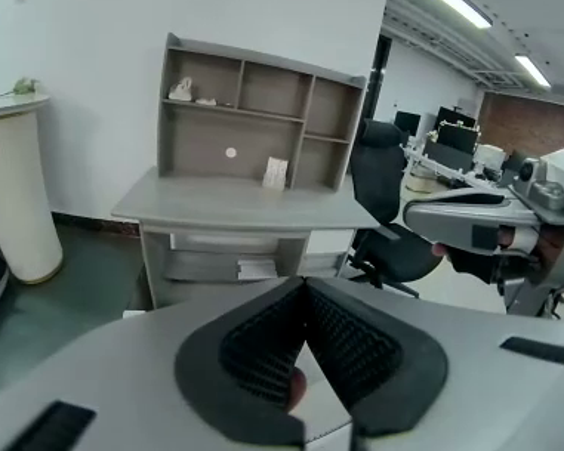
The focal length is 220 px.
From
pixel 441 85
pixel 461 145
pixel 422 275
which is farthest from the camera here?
pixel 441 85

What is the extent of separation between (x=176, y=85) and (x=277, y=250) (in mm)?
955

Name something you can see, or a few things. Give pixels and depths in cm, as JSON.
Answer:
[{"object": "desk", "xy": [237, 206], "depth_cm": 86.0}]

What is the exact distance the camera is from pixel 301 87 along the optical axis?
0.913 metres

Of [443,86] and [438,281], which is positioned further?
[443,86]

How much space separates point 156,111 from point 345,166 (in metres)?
0.958

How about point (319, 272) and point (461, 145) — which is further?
point (461, 145)

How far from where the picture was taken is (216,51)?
0.740m

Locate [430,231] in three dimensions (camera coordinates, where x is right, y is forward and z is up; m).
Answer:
(0.113, 0.153, -0.009)

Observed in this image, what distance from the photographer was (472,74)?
9.831 feet

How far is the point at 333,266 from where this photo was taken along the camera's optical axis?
109.0 centimetres

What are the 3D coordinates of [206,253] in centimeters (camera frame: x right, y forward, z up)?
(-40.1, 121.1, -15.7)

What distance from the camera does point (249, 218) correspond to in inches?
31.68

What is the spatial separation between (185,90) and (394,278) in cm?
131.0

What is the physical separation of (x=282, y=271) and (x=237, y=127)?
752mm

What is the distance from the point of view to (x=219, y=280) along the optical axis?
44.42 inches

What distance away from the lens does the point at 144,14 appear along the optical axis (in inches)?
24.12

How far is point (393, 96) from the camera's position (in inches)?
135.80
